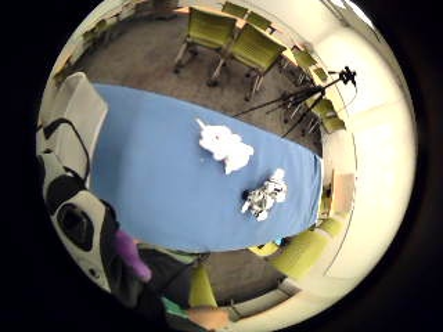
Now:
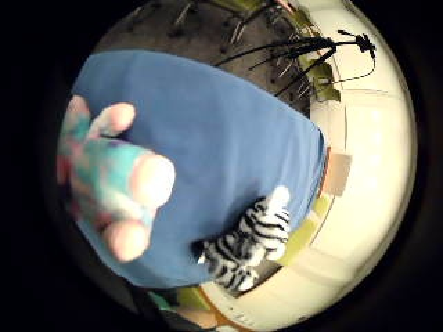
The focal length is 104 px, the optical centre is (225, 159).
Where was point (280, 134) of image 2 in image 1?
[279, 153]
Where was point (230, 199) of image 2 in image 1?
[260, 173]
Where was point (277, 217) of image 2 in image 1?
[279, 181]
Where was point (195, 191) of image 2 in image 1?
[250, 166]
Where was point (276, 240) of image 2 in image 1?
[279, 186]
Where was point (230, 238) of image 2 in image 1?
[260, 188]
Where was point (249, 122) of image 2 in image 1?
[266, 147]
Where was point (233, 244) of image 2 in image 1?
[262, 190]
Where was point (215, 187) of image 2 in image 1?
[255, 166]
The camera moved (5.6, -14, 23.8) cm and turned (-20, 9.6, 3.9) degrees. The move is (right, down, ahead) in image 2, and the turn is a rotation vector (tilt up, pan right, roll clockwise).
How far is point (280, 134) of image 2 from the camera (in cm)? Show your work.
Same point in image 1: (279, 153)
Lens distortion: too large to triangulate
Estimated depth ≈ 16.8 cm
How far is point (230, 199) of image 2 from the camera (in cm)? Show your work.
Same point in image 1: (260, 173)
Lens distortion: small
Without the rotation = (260, 173) rotated by (20, -9.6, -3.9) degrees = (241, 135)
Shift in y = 135 - 199 = -64 px
Pixels from centre = 135 - 159 = -24 px
Depth = (focal length × move down - pixels from centre × move ahead) / shift = (104 × (-14) - (-24) × 23.8) / (-64) = (-1456 - (-571.2)) / (-64) = -884.8 / (-64) = 13.8 cm
